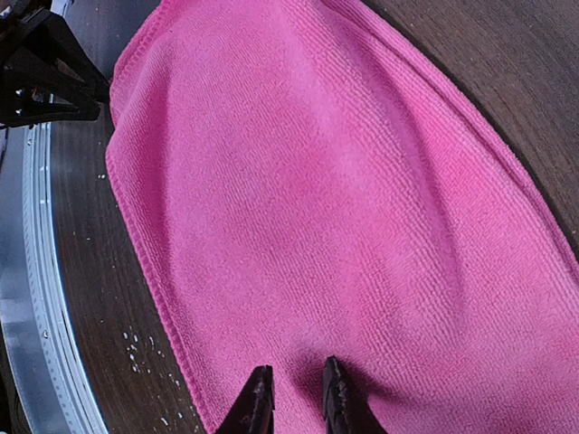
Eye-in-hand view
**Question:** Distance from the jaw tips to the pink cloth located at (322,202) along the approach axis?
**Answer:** 2.8 centimetres along the approach axis.

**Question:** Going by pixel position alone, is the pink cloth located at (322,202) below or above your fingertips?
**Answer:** In the 2D image, the pink cloth located at (322,202) is above the fingertips.

